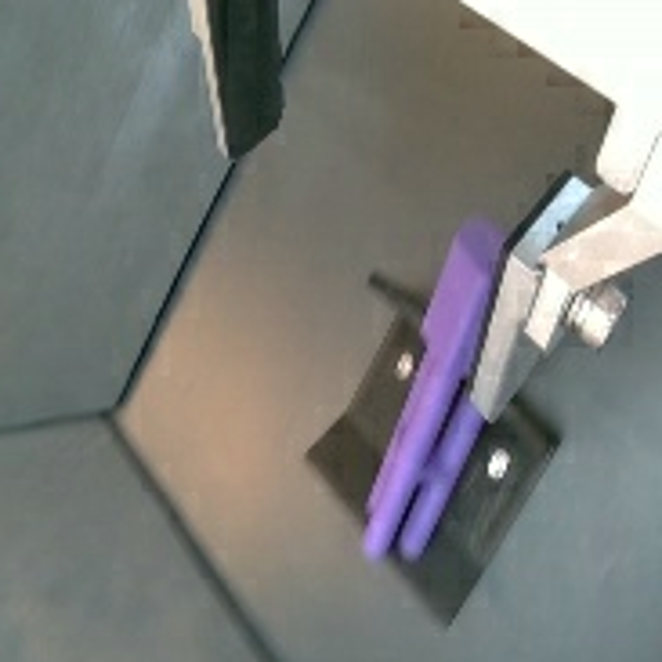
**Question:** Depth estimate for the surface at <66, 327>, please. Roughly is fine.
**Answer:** about 46 centimeters

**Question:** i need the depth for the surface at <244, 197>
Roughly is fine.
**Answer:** about 45 centimeters

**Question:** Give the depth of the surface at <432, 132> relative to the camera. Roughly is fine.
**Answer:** about 39 centimeters

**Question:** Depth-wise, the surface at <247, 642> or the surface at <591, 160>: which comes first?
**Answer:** the surface at <591, 160>

